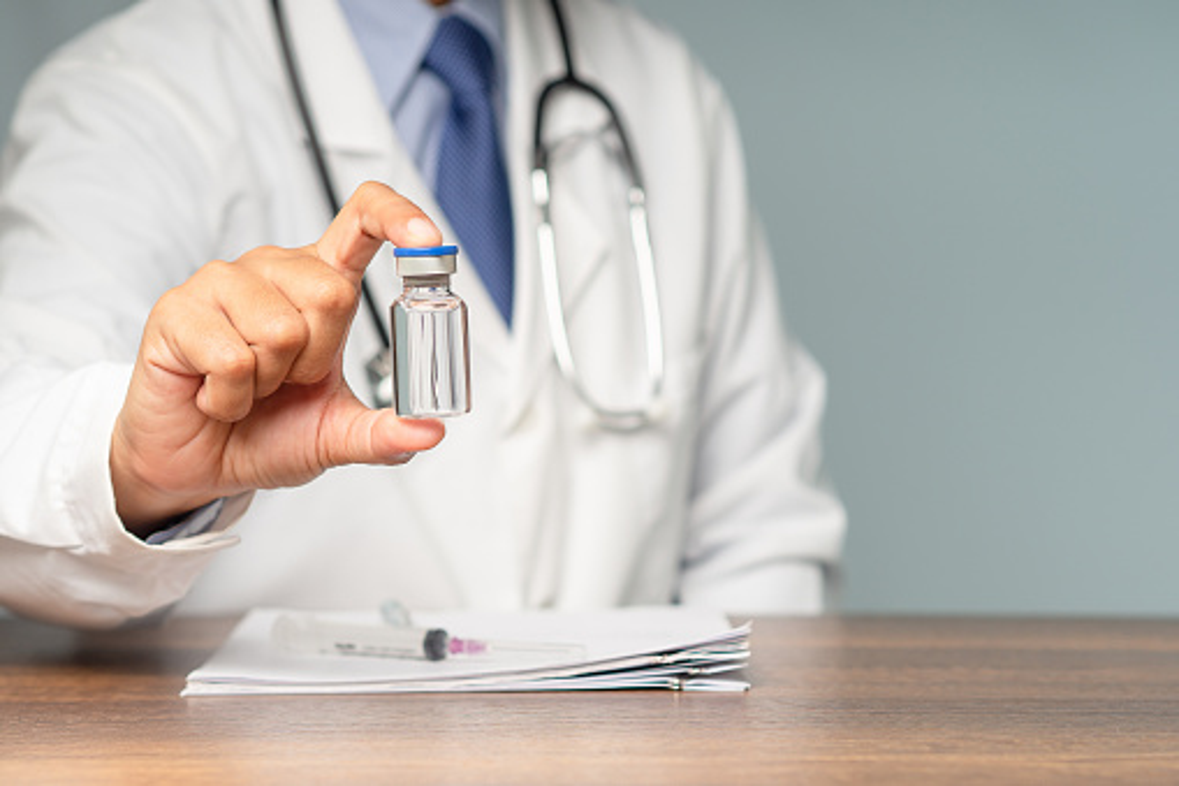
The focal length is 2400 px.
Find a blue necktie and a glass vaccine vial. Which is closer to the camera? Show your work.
Blue necktie: at (473, 156), depth ≈ 154.1 cm
Glass vaccine vial: at (429, 337), depth ≈ 99.0 cm
Compare the depths: 99.0 < 154.1
Closer: glass vaccine vial
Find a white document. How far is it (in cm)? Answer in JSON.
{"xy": [496, 668], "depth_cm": 109.6}
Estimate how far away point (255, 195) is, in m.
1.47
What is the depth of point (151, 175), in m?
1.43
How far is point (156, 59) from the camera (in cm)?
150.0
